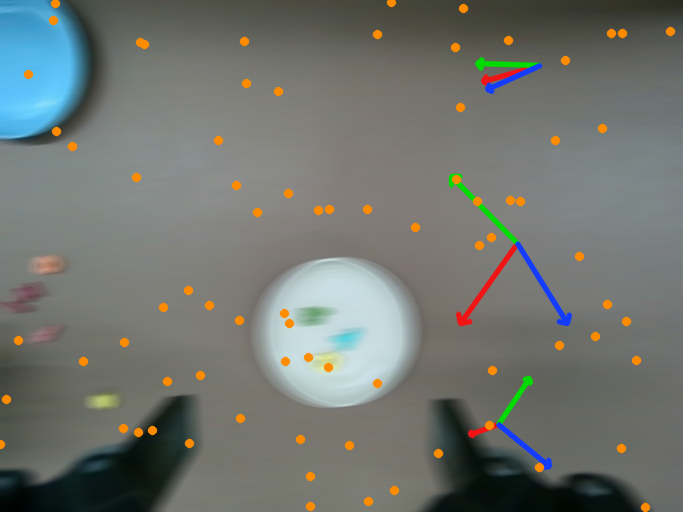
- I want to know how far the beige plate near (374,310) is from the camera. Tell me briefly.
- Measured from the camera, the beige plate near (374,310) is 554 mm away.
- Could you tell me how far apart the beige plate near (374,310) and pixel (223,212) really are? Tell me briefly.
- A string stretched from the beige plate near (374,310) to pixel (223,212) would measure 242 mm.
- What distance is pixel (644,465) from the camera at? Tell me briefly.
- From where the picture was taken, pixel (644,465) is about 561 mm away.
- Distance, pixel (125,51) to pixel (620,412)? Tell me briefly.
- The real-world distance between pixel (125,51) and pixel (620,412) is approximately 827 mm.
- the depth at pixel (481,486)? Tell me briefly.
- Pixel (481,486) lies at roughly 98 mm from the camera.
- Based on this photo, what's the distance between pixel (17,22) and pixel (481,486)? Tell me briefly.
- Going straight from pixel (17,22) to pixel (481,486) covers 735 mm.
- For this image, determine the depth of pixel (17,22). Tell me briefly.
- Relative to the camera, pixel (17,22) sits at a depth of 540 mm.
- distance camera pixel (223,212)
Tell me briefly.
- Seen from the camera, pixel (223,212) lies at a depth of 557 mm.
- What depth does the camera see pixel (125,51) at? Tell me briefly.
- The estimated depth of pixel (125,51) from the camera is 546 mm.
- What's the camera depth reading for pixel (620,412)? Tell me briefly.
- The estimated depth of pixel (620,412) from the camera is 558 mm.
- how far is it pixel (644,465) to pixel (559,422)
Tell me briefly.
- Between pixel (644,465) and pixel (559,422), the distance is 129 mm.
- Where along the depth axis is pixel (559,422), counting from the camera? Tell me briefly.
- Measured from the camera, pixel (559,422) is 562 mm away.
